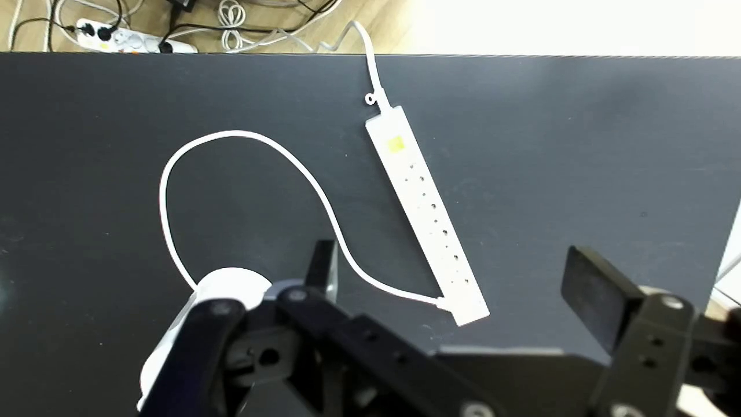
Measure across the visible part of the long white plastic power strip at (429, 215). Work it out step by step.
Actual span ≈ 5.1 cm
Edge pixels: (411, 224), (445, 209)
Span in the image = √((445 − 411)² + (224 − 209)²) = 37 px
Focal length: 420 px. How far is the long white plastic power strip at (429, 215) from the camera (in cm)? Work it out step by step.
Distance from the camera = focal length × actual span / span in the image = 420 × 5.1 / 37 = 57.9 cm
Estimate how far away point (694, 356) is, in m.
0.114
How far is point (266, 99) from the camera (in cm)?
55.2
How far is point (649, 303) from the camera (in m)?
0.116
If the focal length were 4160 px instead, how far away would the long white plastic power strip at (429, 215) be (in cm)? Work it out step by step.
Distance from the camera = focal length × actual span / span in the image = 4160 × 5.1 / 37 = 573.4 cm
